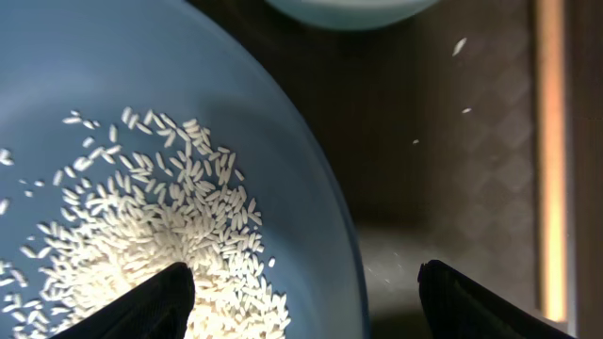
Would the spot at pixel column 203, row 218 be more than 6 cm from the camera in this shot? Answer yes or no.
Yes.
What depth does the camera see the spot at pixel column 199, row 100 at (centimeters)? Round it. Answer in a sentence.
That's 12 cm.
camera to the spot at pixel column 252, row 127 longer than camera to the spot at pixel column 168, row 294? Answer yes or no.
Yes.
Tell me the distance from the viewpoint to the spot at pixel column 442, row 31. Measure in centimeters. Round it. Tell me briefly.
About 12 cm from the camera.
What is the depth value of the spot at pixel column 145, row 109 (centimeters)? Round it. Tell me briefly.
Estimated at 12 cm.
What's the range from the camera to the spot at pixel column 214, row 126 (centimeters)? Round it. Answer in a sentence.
The depth is 12 cm.
